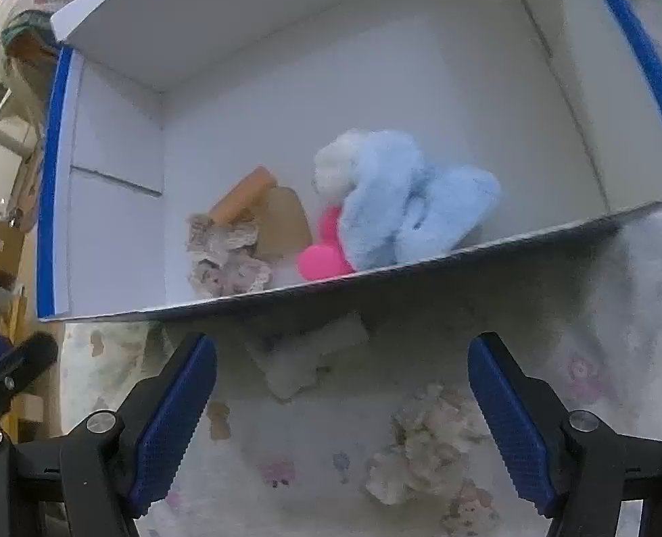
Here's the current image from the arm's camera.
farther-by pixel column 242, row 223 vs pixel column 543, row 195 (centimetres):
7
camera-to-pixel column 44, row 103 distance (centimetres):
59
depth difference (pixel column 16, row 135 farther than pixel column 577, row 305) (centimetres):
194
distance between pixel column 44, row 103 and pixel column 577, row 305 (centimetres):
83
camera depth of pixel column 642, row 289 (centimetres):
16
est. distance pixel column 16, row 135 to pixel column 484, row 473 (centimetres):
310
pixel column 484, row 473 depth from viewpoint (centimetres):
18
